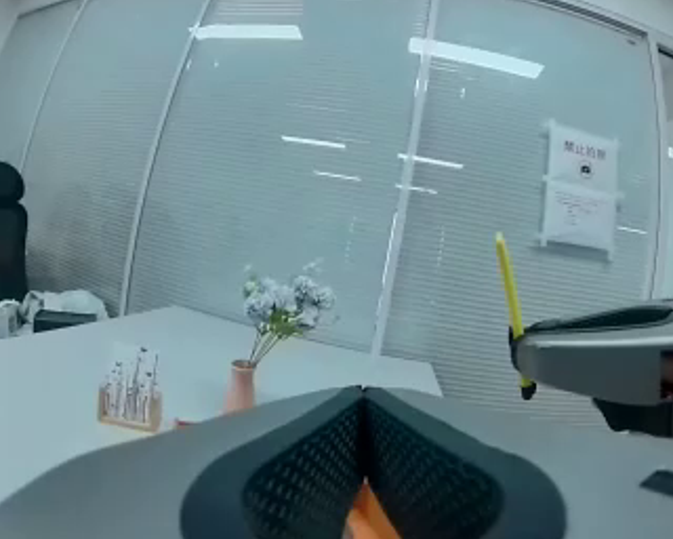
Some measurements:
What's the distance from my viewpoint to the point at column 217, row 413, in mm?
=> 602 mm
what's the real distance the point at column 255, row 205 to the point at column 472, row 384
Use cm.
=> 108.5 cm
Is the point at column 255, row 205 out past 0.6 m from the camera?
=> yep
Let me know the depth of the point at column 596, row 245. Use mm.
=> 1018 mm
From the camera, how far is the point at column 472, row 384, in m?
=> 1.122 m
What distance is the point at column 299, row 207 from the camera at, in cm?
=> 120.4 cm
